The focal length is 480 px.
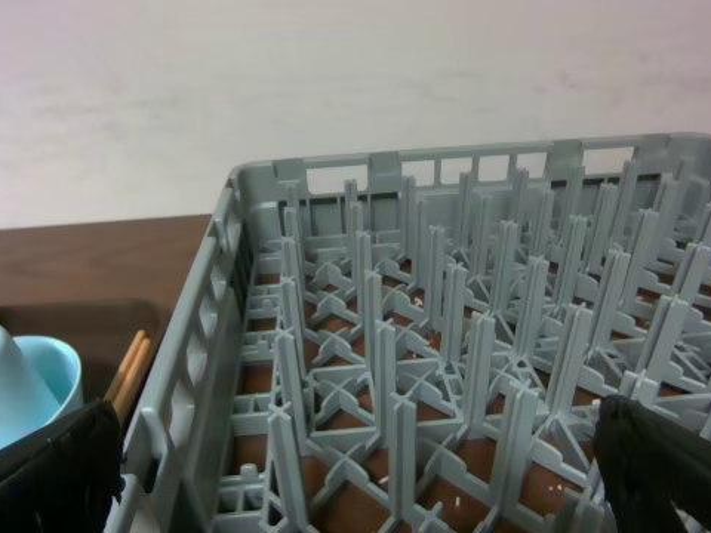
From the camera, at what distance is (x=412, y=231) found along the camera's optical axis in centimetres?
47.0

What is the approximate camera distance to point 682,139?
0.478 metres

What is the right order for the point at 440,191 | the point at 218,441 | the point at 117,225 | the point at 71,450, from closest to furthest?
the point at 71,450 → the point at 218,441 → the point at 440,191 → the point at 117,225

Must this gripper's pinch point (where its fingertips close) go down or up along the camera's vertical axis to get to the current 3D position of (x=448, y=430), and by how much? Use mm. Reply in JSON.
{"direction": "down", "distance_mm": 62}

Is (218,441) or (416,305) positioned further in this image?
(416,305)

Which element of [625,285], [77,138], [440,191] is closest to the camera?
[625,285]

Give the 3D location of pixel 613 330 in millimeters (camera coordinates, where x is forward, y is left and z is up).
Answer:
(369, -198, -49)

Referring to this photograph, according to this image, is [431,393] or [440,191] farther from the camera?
[440,191]

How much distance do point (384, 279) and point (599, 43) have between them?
0.372 metres

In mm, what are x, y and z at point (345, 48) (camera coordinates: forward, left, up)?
(524, 11, 240)

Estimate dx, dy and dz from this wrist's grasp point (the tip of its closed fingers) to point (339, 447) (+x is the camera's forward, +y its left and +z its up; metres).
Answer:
(0.184, 0.007, -0.071)

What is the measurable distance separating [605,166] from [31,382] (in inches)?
20.70

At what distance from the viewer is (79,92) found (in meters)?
0.527

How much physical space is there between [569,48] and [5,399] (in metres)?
0.606

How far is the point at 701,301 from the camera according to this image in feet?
1.296

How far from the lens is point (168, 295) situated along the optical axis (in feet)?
1.479

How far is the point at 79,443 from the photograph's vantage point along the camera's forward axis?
0.263ft

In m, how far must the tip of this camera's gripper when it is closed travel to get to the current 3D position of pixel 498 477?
0.181

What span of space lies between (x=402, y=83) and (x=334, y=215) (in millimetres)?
188

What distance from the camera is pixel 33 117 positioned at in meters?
0.535

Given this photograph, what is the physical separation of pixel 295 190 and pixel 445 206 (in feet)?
0.481

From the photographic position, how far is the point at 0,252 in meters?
0.539

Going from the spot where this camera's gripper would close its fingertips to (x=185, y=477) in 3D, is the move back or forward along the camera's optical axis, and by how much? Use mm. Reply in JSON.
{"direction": "forward", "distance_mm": 120}

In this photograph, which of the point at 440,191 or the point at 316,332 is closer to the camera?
the point at 316,332

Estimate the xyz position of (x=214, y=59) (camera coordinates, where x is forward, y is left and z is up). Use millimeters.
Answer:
(521, 155, 226)

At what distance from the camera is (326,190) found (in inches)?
19.50

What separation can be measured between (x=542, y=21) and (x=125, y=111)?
0.477 metres
